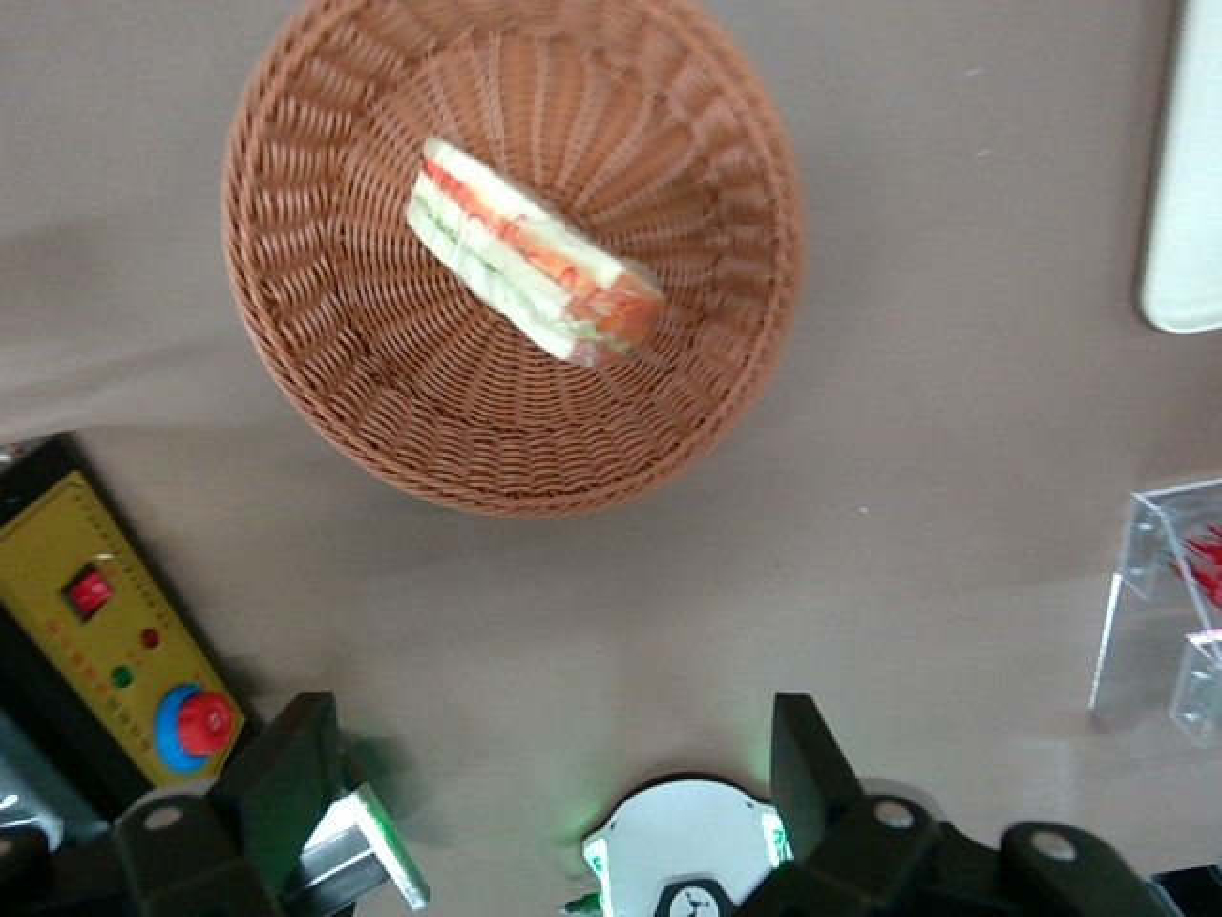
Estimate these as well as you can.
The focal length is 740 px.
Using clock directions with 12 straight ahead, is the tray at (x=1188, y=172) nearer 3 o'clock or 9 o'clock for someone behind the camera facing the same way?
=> 3 o'clock
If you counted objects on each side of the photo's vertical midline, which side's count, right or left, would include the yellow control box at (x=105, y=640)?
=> left
